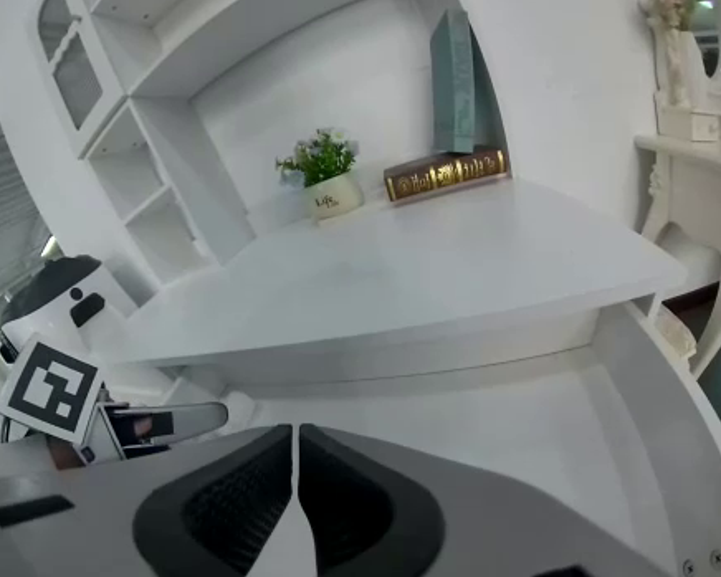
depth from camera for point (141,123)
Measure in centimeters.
Its depth is about 39.1 centimeters.

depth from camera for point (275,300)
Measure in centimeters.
Its depth is about 30.4 centimeters.

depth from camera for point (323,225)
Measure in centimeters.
Its depth is about 54.5 centimeters.

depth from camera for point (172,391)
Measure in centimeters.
Its depth is about 26.5 centimeters.

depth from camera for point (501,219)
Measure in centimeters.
Its depth is about 31.2 centimeters.

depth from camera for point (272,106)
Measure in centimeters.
Its depth is about 59.6 centimeters.

